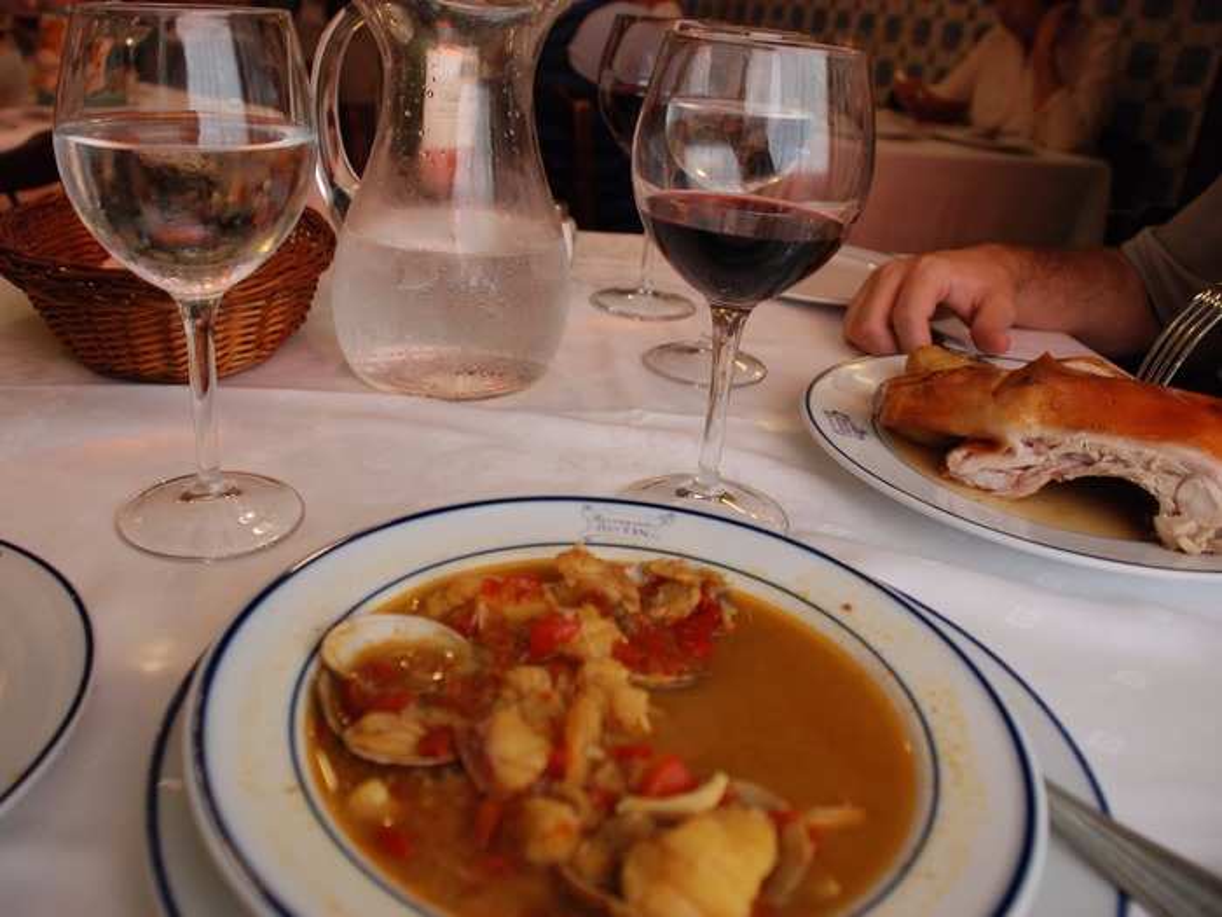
Compute the real length of the stemmed wine glass at (746, 196). Report lengths in centimetres.
Roughly 17.4 centimeters.
would the stemmed wine glass at (746, 196) be more than 10 centimeters across
Reply YES or NO.
NO.
How far is the stemmed wine glass at (746, 196) from me, looking through this camera? Report lengths in centimetres.
Roughly 56.0 centimeters.
